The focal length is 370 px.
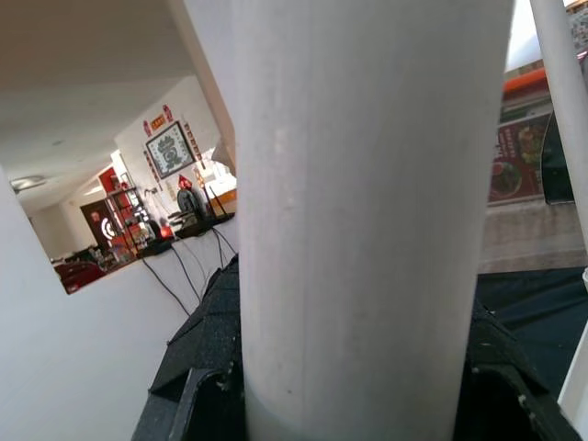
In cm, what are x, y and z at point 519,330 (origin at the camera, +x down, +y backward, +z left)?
(15.5, -50.7, -31.0)

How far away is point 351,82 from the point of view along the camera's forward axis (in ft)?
0.17

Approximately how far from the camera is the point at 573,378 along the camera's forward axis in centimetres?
37.0

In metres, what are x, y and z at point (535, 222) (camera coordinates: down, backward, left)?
(0.012, -0.872, -0.571)

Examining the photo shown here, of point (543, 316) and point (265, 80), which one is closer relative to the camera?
point (265, 80)

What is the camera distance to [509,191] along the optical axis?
904 millimetres

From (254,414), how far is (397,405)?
2.3 centimetres

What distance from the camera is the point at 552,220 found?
33.23 inches

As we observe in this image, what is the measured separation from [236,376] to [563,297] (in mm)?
642

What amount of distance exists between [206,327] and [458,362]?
1.72 inches

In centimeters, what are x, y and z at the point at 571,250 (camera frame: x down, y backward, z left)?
(7.3, -82.5, -62.0)

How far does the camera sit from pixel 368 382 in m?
0.06

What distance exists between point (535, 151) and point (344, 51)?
964 millimetres

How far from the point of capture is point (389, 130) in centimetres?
5.4

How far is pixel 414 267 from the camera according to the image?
0.193 ft

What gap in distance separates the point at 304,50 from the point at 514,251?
40.30 inches

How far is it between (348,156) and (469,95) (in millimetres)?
20

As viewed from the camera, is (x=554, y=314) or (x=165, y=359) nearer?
(x=165, y=359)

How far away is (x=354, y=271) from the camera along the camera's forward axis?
0.06 metres

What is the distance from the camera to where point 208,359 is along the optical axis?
6.1 cm
